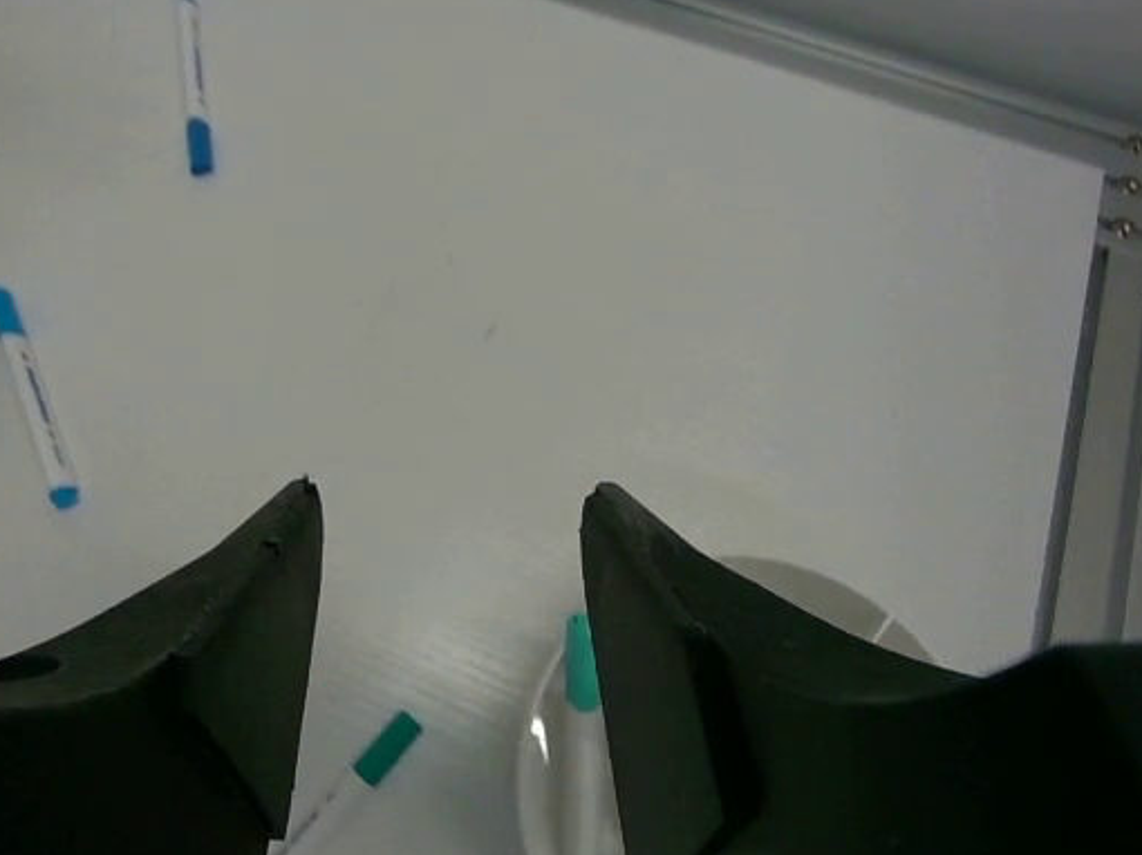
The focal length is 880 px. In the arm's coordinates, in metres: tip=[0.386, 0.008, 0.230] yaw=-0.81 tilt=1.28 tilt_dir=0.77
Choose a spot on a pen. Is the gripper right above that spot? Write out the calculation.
Pen: pixel (1, 307)
Spot straight below the gripper: (470, 664)
Error right in the picture ≈ -0.233 m
Error up in the picture ≈ 0.170 m
Picture right, in the arm's axes = (cos(yaw), sin(yaw)) = (cos(-0.81), sin(-0.81)) = (0.689, -0.724)
Picture up, in the arm's axes = (-sin(yaw), cos(yaw)) = (0.724, 0.689)
Move = error right × picture right + error up × picture up = -0.233 × (0.689, -0.724) + 0.170 × (0.724, 0.689) = (-0.037, 0.286) m
Target = tip + move = (0.386, 0.008) + (-0.037, 0.286) = (0.349, 0.294) m
Distance to move = √((-0.037)² + 0.286²) = 0.288 m
Lined up (within 0.02 m)? 0.288 ≥ 0.02, so no
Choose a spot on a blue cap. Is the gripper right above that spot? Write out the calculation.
Blue cap: pixel (200, 135)
Spot straight below the gripper: (470, 664)
Error right in the picture ≈ -0.144 m
Error up in the picture ≈ 0.271 m
Picture right, in the arm's axes = (cos(yaw), sin(yaw)) = (cos(-0.81), sin(-0.81)) = (0.689, -0.724)
Picture up, in the arm's axes = (-sin(yaw), cos(yaw)) = (0.724, 0.689)
Move = error right × picture right + error up × picture up = -0.144 × (0.689, -0.724) + 0.271 × (0.724, 0.689) = (0.097, 0.291) m
Target = tip + move = (0.386, 0.008) + (0.097, 0.291) = (0.483, 0.299) m
Distance to move = √(0.097² + 0.291²) = 0.307 m
Lined up (within 0.02 m)? 0.307 ≥ 0.02, so no
